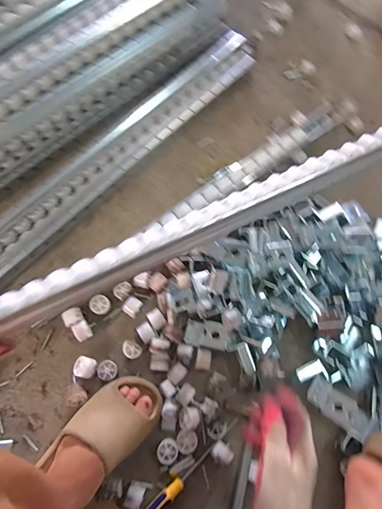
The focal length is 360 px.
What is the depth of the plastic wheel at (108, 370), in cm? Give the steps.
Edges: (107, 359), (107, 382)
True size ≈ 4.1 cm
Size in pixels = 382 - 359 = 23 px
Depth = focal length × true size / size in pixels = 360 × 4.1 / 23 = 64.2 cm
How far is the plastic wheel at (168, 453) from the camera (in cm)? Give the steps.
Edges: (167, 437), (167, 466)
True size ≈ 5.0 cm
Size in pixels = 466 - 437 = 29 px
Depth = focal length × true size / size in pixels = 360 × 5.0 / 29 = 62.1 cm
